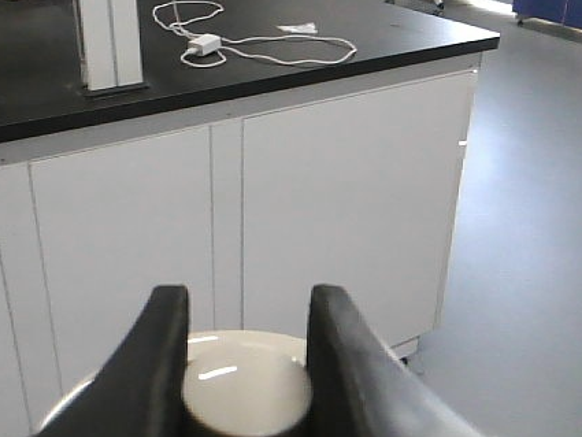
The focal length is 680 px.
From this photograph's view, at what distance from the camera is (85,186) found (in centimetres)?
97.9

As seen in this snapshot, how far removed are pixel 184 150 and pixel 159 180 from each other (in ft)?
0.201

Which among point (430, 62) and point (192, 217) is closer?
point (192, 217)

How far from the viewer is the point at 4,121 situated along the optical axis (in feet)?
2.899

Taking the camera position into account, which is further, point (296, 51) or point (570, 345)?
point (570, 345)

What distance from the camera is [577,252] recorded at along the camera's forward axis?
6.813 ft

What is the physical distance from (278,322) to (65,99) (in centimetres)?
61.4

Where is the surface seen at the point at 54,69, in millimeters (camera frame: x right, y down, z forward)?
(-390, -245, 1070)

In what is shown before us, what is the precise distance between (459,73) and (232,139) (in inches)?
19.24

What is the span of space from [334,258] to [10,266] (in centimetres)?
61.2

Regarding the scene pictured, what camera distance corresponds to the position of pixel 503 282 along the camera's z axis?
1935mm

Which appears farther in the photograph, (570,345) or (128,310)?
(570,345)

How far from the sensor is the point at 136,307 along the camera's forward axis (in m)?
1.141

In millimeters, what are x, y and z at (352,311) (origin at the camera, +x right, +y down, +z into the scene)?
(10, 15, 110)

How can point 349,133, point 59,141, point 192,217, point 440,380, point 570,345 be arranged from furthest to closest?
point 570,345, point 440,380, point 349,133, point 192,217, point 59,141

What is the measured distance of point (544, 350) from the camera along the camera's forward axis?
5.554 feet

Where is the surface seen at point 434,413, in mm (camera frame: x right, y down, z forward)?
(17, 23, 84)

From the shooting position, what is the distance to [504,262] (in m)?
2.024

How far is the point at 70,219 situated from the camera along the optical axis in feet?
3.252

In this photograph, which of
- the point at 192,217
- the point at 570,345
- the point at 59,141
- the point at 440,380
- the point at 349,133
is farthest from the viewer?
the point at 570,345

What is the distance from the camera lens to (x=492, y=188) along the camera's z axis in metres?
2.437

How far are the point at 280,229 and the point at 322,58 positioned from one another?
31.4 centimetres

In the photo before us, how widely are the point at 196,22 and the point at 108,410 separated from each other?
1.353 m
